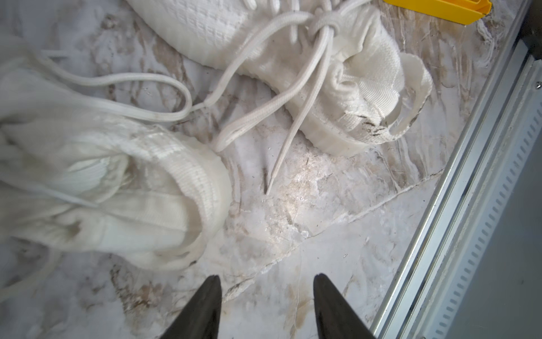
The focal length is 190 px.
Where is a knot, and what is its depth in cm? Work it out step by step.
Location: (328, 18)
Edge pixels: (310, 25), (340, 23)
Size in pixels = √((340 - 310)² + (25 - 23)²) = 30 px
Physical size ≈ 1.5 cm
Distance = focal length × physical size / size in pixels = 190 × 1.5 / 30 = 9.5 cm
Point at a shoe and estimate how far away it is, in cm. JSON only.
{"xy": [110, 184], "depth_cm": 8.4}
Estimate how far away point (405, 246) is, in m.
0.226
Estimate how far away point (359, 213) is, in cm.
20.3
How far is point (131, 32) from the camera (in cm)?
13.4
